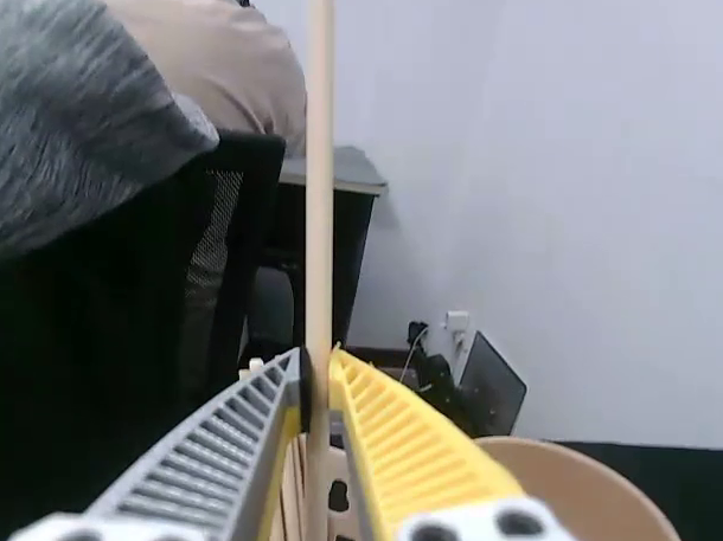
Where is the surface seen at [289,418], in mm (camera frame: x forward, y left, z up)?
(120, 16, -33)

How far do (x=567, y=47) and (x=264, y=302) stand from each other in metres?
0.82

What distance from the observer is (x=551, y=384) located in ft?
3.66

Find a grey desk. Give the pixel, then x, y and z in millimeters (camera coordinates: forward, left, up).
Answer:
[350,169], at (1482, 31, 279)

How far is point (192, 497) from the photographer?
0.08 m

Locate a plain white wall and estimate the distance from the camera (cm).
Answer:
(569,165), 109.9 cm

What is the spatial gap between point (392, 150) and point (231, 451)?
1.51m

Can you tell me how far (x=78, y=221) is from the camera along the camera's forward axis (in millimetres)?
349

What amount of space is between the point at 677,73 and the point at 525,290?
20.47 inches

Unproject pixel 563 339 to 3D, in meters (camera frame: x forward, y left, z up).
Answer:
(1.092, -0.402, -0.137)

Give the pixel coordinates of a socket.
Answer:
[456,322]

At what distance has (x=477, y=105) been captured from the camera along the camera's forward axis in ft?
4.79

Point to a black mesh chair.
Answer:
(231,259)

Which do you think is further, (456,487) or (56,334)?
(56,334)

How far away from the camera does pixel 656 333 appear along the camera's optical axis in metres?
0.88

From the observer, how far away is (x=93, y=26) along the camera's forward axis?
0.28 metres

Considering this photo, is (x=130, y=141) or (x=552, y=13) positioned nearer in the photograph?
(x=130, y=141)

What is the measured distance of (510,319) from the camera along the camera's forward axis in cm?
127.3

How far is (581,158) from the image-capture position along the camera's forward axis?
1.06m

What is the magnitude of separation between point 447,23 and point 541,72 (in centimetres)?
35.5

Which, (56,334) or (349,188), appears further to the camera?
(349,188)

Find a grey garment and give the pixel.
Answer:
(72, 118)
